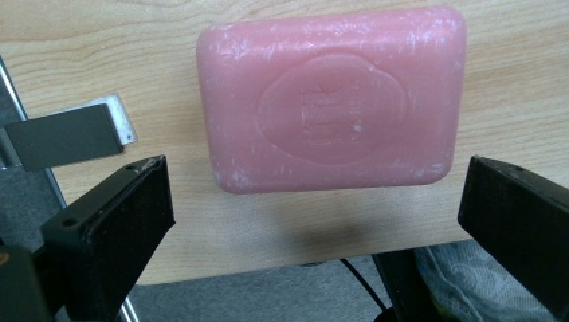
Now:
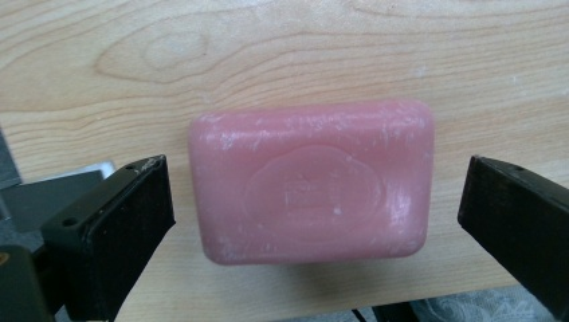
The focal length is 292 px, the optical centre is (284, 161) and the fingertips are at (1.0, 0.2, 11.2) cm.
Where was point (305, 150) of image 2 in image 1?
[324, 58]
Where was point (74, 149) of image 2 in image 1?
[79, 82]
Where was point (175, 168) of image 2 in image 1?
[184, 101]
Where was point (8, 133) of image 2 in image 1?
[10, 65]
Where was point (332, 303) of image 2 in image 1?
[346, 248]
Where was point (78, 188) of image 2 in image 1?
[84, 123]
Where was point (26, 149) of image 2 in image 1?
[29, 82]
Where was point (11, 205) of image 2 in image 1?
[17, 143]
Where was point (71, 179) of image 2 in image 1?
[76, 113]
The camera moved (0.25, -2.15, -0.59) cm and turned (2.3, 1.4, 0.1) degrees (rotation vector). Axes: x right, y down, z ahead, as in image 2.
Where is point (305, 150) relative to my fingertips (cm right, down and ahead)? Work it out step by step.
Same point in image 1: (324, 58)
Lens distortion: small
With the camera's turn undone = (324, 58) rotated by (-2.3, -1.4, -0.1) degrees = (316, 71)
Disparity in y = 71 - 150 = -79 px
Pixels from centre = 71 - 161 = -90 px
Depth = (focal length * move down - pixels from centre * move ahead) / disparity = (292 * (-2.15) - (-90) * (-0.59)) / (-79) = (-627.8 - 53.1) / (-79) = -680.9 / (-79) = 8.6 cm
Right of the camera = (x - centre x) * depth / focal length = (305 - 284) * 8.6 / 292 = 0.6 cm
Down from the camera = (y - centre y) * depth / focal length = (150 - 161) * 8.6 / 292 = -0.3 cm
From the fingertips = (right, down, depth) - fingertips = (0.6, -0.3, 8.6) - (1.0, 0.2, 11.2) = (-0.4, -0.5, -2.6) cm
If I closed now, would that point be between the fingertips? maybe
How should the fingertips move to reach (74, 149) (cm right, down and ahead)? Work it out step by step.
Same point in image 1: (79, 82)
Lens distortion: small
With the camera's turn undone = (79, 82) rotated by (-2.3, -1.4, -0.1) degrees = (70, 94)
Disparity in y = 94 - 149 = -55 px
Pixels from centre = 94 - 161 = -67 px
Depth = (focal length * move down - pixels from centre * move ahead) / disparity = (292 * (-2.15) - (-67) * (-0.59)) / (-55) = (-627.8 - 39.53) / (-55) = -667.33 / (-55) = 12.1 cm
Right of the camera = (x - centre x) * depth / focal length = (74 - 284) * 12.1 / 292 = -8.7 cm
Down from the camera = (y - centre y) * depth / focal length = (149 - 161) * 12.1 / 292 = -0.5 cm
From the fingertips = (right, down, depth) - fingertips = (-8.7, -0.5, 12.1) - (1.0, 0.2, 11.2) = (-9.7, -0.7, 0.9) cm
If I closed now, would that point be between the fingertips? no
